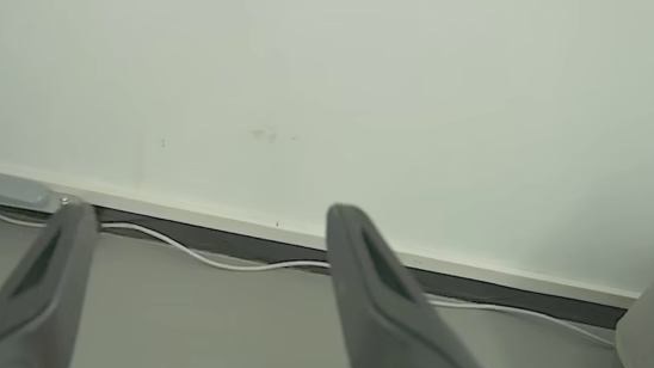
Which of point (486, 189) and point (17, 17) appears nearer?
point (17, 17)

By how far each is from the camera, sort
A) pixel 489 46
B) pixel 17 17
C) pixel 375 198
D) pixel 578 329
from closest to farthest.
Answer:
1. pixel 17 17
2. pixel 489 46
3. pixel 375 198
4. pixel 578 329

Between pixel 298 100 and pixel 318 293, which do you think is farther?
pixel 318 293

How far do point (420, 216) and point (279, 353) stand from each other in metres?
0.249

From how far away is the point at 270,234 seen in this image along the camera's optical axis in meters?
0.751

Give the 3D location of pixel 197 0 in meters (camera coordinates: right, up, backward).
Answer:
(-0.129, 0.186, -0.579)

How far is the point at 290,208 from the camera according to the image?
74.3 cm

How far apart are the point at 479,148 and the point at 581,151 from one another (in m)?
0.115

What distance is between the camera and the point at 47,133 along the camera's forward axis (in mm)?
635

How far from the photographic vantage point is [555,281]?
2.793 feet

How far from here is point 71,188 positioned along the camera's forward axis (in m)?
0.671

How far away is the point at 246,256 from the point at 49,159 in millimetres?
281

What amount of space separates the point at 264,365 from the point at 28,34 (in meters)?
0.441

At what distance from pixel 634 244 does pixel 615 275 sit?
5.4cm

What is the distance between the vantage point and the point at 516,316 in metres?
0.850

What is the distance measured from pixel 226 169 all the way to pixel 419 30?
0.858 ft

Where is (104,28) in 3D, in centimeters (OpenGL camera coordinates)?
(-22.9, 16.5, -57.7)

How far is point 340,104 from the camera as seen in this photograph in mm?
670

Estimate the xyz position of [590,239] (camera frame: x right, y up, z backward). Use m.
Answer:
(0.323, -0.070, -0.819)

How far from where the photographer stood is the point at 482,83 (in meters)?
0.675

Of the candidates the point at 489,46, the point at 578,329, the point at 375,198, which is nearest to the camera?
the point at 489,46

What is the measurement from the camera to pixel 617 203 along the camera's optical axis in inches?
31.17

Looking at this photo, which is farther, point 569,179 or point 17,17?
point 569,179
